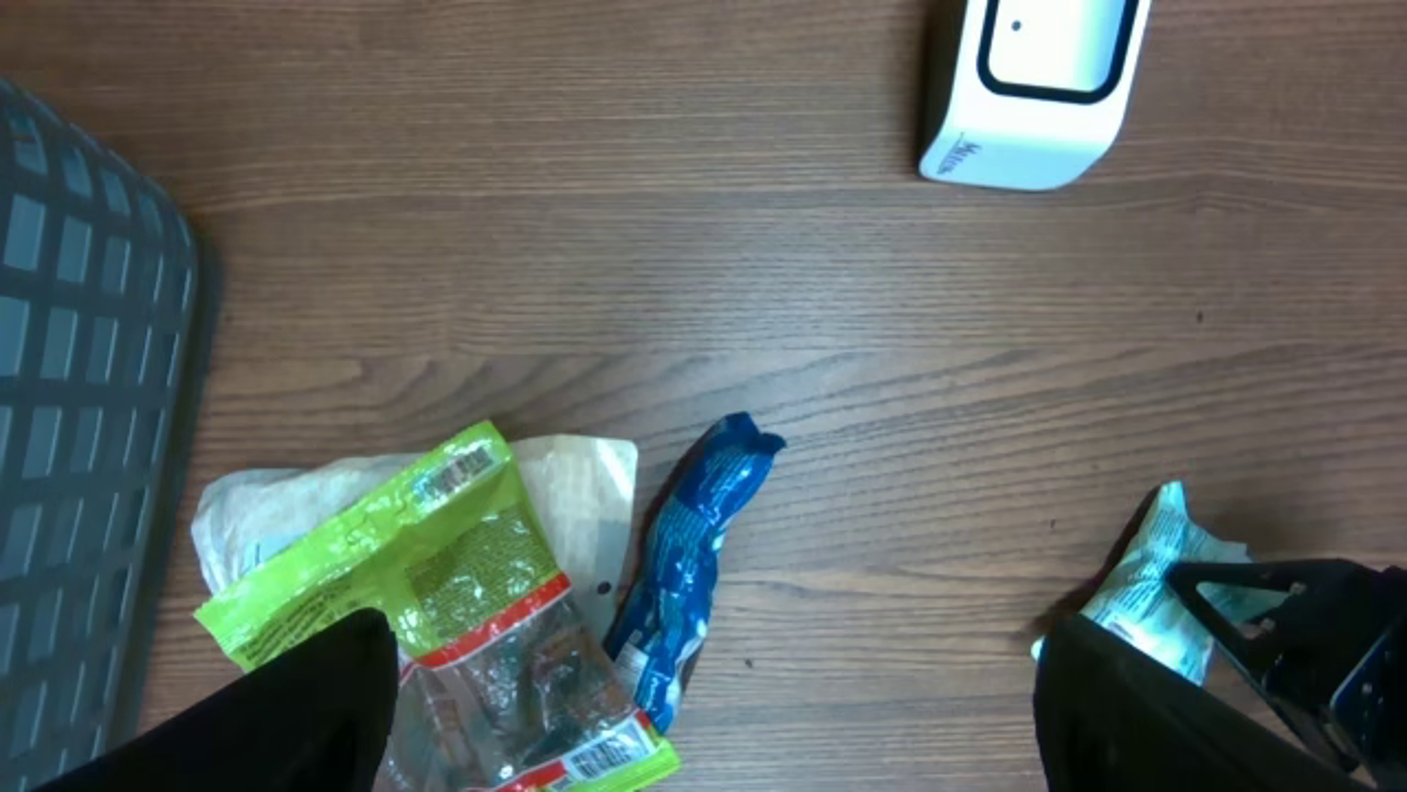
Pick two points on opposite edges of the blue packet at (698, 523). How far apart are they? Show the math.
Actual size ≈ 15.1 cm
Edges: (631, 691), (744, 411)
Size in pixels = √((744 - 631)² + (691 - 411)²) = 302 px
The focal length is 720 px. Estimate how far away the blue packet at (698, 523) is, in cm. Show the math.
Depth = focal length × actual size / size in pixels = 720 × 15.1 / 302 = 36.0 cm
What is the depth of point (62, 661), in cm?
29.2
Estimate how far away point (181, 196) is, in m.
0.386
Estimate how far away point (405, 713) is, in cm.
30.2
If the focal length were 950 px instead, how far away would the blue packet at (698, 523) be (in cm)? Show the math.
Depth = focal length × actual size / size in pixels = 950 × 15.1 / 302 = 47.5 cm
